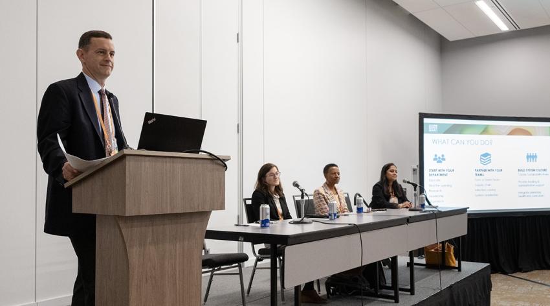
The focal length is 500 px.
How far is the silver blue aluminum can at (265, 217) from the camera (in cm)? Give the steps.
Edge pixels: (264, 204), (264, 227)
Physical span parallel to the image plane ≈ 15.1 cm
Span in the image = 227 - 204 = 23 px
Distance = focal length * physical span / span in the image = 500 * 15.1 / 23 = 328.3 cm
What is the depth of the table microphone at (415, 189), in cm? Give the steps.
Edge pixels: (408, 180), (420, 209)
Physical span parallel to the image plane ≈ 29.1 cm
Span in the image = sqrt((420 - 408)^2 + (209 - 180)^2) = 31 px
Distance = focal length * physical span / span in the image = 500 * 29.1 / 31 = 469.4 cm
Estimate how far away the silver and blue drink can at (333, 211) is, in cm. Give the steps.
Edge pixels: (332, 201), (333, 219)
Physical span parallel to the image plane ≈ 13.8 cm
Span in the image = sqrt((333 - 332)^2 + (219 - 201)^2) = 18 px
Distance = focal length * physical span / span in the image = 500 * 13.8 / 18 = 383.3 cm
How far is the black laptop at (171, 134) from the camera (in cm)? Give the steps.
Edge pixels: (141, 130), (203, 139)
Physical span parallel to the image plane ≈ 21.8 cm
Span in the image = sqrt((203 - 141)^2 + (139 - 130)^2) = 63 px
Distance = focal length * physical span / span in the image = 500 * 21.8 / 63 = 173.0 cm
